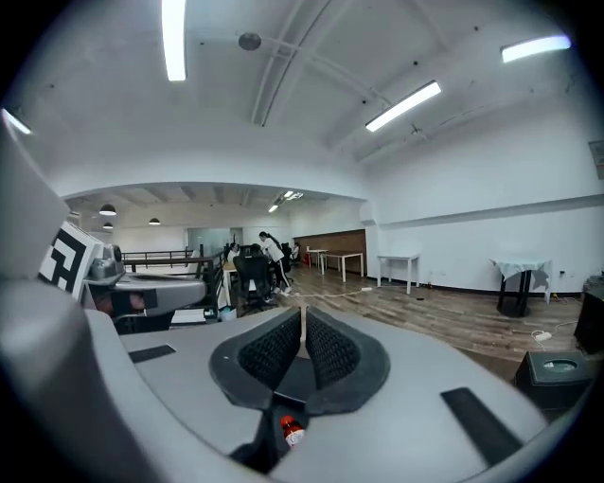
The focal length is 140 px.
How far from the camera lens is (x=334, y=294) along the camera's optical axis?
3.041m

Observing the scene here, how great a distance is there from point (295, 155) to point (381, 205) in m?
2.397

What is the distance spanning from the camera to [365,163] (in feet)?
11.080

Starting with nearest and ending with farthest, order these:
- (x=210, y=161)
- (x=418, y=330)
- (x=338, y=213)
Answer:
1. (x=418, y=330)
2. (x=210, y=161)
3. (x=338, y=213)

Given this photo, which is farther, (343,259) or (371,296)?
(343,259)

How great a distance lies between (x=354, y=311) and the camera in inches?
86.14

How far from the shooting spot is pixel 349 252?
442.6cm

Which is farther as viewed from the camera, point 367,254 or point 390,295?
point 367,254

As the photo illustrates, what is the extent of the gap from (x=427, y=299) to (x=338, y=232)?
348.2 cm

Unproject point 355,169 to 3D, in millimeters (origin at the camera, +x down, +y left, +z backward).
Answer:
(-1834, -1376, -3322)

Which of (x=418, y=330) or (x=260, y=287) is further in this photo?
(x=260, y=287)

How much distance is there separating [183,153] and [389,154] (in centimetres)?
432.5

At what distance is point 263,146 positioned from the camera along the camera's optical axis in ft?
7.697

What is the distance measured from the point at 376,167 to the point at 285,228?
5.013 metres

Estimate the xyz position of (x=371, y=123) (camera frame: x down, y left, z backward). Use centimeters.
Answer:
(-180.1, -106.8, -168.3)

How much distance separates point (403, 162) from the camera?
2.585 meters

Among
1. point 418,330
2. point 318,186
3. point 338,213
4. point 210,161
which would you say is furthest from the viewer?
point 338,213

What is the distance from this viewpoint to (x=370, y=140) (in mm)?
2694

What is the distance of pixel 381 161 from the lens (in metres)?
3.093

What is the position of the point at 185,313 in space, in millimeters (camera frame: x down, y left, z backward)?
(1222, 1971, -1897)

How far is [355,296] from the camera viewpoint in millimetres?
2773

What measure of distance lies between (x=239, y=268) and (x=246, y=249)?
1.048ft

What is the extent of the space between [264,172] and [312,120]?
4.994 feet
